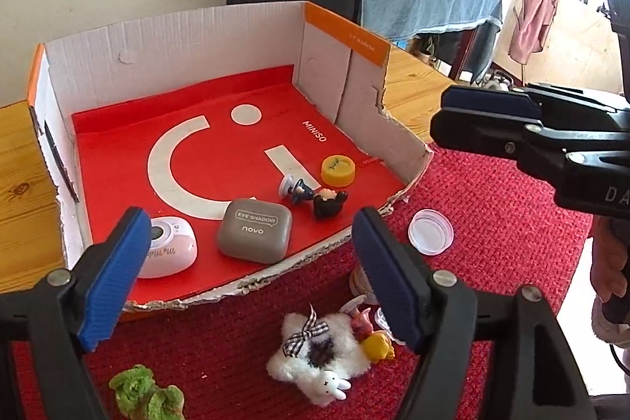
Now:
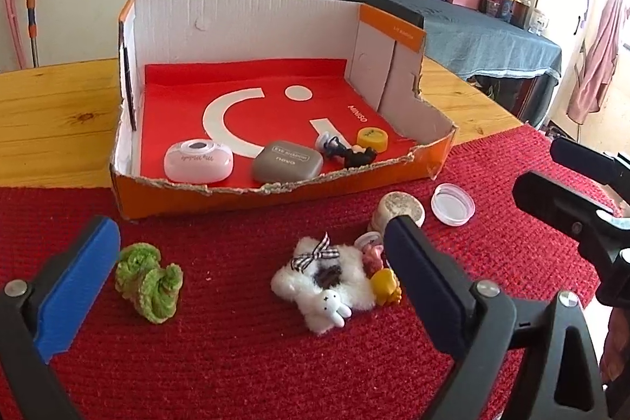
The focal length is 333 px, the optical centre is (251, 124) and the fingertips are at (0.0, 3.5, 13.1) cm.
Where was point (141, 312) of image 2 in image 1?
out of view
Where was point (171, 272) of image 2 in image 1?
[171, 394]
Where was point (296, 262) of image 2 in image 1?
[288, 348]
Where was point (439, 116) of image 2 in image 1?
[409, 138]
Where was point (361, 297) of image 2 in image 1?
[357, 366]
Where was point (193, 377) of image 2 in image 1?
out of view
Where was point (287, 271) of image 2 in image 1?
[281, 358]
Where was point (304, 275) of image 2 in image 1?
[298, 358]
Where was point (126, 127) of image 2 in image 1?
[67, 204]
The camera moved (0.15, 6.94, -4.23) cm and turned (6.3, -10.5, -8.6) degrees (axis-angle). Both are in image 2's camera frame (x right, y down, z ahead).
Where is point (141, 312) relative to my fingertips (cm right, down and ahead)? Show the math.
In image 1: out of view, so can't triangulate
Depth by eye: about 14.7 cm
Right of the camera: about -5.7 cm
Down from the camera: about 9.8 cm
From the fingertips = (right, down, depth) - fingertips = (-5.7, 9.8, 14.7) - (0.0, 3.5, 13.1) = (-5.7, 6.3, 1.6) cm
If I closed now, would that point be between the fingertips? no
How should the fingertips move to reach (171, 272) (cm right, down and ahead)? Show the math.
In image 1: (171, 394)
Lens distortion: too large to triangulate
Depth by eye: about 15.9 cm
Right of the camera: about -4.2 cm
Down from the camera: about 7.8 cm
From the fingertips = (right, down, depth) - fingertips = (-4.2, 7.8, 15.9) - (0.0, 3.5, 13.1) = (-4.2, 4.3, 2.8) cm
If I closed now, would that point be between the fingertips? no
